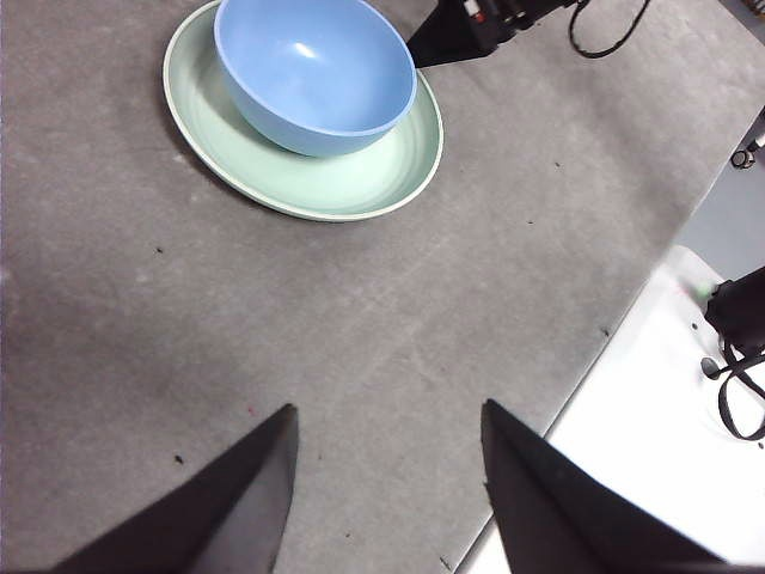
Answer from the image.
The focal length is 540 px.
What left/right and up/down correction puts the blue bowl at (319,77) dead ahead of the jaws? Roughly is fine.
57 mm to the left; 76 mm up
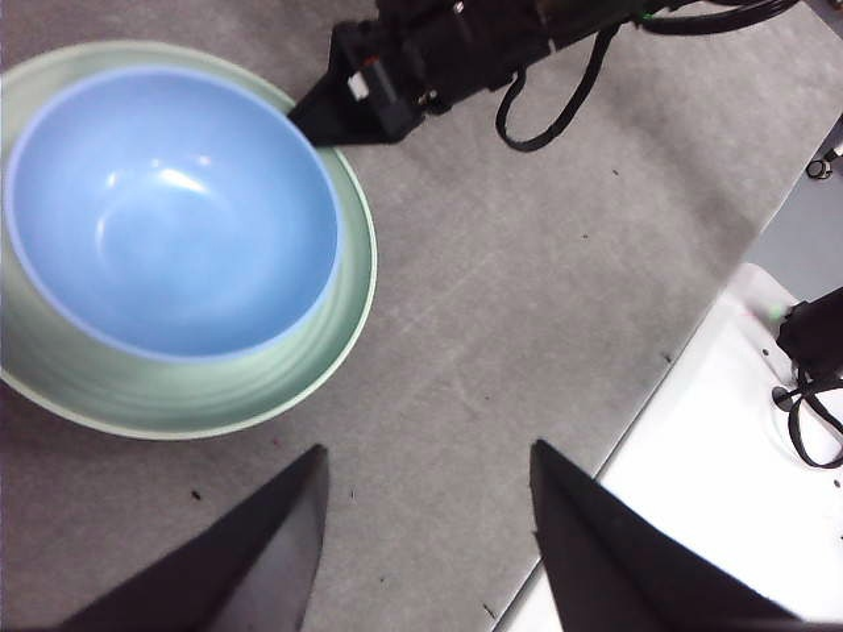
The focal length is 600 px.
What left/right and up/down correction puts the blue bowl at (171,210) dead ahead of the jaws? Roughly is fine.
128 mm to the left; 17 mm up
